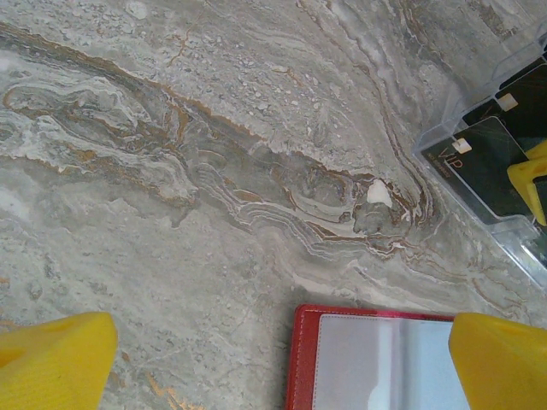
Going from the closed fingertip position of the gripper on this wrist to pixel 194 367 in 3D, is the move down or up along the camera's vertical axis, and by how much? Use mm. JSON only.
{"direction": "down", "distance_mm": 43}

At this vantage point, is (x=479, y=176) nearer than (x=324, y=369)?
No

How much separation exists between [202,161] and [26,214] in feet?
0.267

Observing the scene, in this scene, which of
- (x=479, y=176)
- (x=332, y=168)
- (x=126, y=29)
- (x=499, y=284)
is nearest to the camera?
(x=126, y=29)

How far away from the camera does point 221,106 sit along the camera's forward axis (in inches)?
7.42

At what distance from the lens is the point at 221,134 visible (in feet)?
0.609

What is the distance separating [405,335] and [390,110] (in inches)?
6.08

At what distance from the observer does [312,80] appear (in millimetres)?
218

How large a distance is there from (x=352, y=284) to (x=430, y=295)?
67 mm

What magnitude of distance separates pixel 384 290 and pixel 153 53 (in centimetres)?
19.5

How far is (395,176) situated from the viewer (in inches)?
9.29

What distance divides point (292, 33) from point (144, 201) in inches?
5.67

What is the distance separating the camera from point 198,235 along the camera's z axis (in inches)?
6.76

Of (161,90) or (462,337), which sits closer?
(462,337)

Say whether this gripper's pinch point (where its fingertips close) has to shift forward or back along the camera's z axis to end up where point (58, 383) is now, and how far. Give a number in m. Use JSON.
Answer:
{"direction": "back", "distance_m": 0.021}

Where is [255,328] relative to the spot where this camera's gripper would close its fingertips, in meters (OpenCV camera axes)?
(-0.013, 0.030, 0.083)

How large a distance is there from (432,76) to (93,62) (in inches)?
9.61

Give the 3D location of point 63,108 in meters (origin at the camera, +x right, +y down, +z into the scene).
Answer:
(-0.100, -0.045, 0.154)

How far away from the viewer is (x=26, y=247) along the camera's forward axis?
0.140m

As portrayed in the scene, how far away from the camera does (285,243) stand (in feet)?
0.628

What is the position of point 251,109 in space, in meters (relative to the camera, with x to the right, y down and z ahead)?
(-0.015, -0.056, 0.196)

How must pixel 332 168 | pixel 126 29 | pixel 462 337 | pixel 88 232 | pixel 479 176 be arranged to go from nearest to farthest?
1. pixel 462 337
2. pixel 88 232
3. pixel 126 29
4. pixel 332 168
5. pixel 479 176

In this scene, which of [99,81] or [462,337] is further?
[99,81]

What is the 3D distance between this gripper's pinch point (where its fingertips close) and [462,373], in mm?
49

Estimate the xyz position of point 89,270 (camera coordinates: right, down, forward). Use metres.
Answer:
(-0.084, 0.029, 0.148)

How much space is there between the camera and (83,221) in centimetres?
15.0

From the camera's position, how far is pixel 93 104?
16.0 cm
